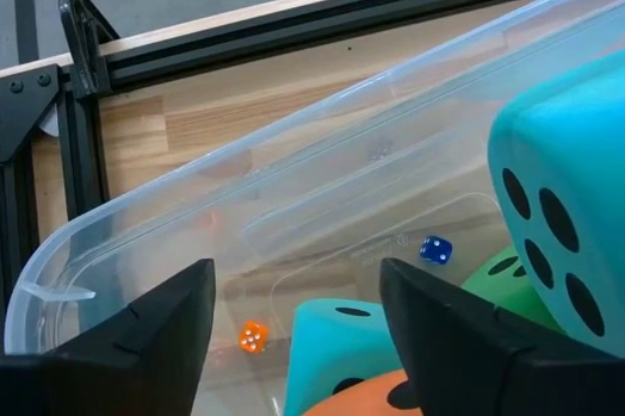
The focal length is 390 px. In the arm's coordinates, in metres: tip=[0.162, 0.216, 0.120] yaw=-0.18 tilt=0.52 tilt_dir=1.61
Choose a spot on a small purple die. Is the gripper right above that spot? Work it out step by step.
Small purple die: pixel (437, 247)
Spot straight below the gripper: (308, 269)
Offset right in the image ≈ 0.077 m
Offset up in the image ≈ 0.013 m
Image right, in the arm's axes = (cos(yaw), sin(yaw)) = (cos(-0.18), sin(-0.18)) = (0.984, -0.179)
Image up, in the arm's axes = (-sin(yaw), cos(yaw)) = (0.179, 0.984)
Move = offset right × image right + offset up × image up = 0.077 × (0.984, -0.179) + 0.013 × (0.179, 0.984) = (0.078, -0.001) m
New position = tip + move = (0.162, 0.216) + (0.078, -0.001) = (0.240, 0.215) m
Distance to move = √(0.078² + (-0.001)²) = 0.078 m
Lined up (within 0.02 m)? 0.078 ≥ 0.02, so no
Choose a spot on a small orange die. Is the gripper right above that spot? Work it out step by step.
Small orange die: pixel (252, 340)
Spot straight below the gripper: (308, 269)
Offset right in the image ≈ -0.036 m
Offset up in the image ≈ -0.043 m
Image right, in the arm's axes = (cos(yaw), sin(yaw)) = (cos(-0.18), sin(-0.18)) = (0.984, -0.179)
Image up, in the arm's axes = (-sin(yaw), cos(yaw)) = (0.179, 0.984)
Move = offset right × image right + offset up × image up = -0.036 × (0.984, -0.179) + (-0.043) × (0.179, 0.984) = (-0.043, -0.036) m
New position = tip + move = (0.162, 0.216) + (-0.043, -0.036) = (0.119, 0.180) m
Distance to move = √((-0.043)² + (-0.036)²) = 0.056 m
Lined up (within 0.02 m)? 0.056 ≥ 0.02, so no
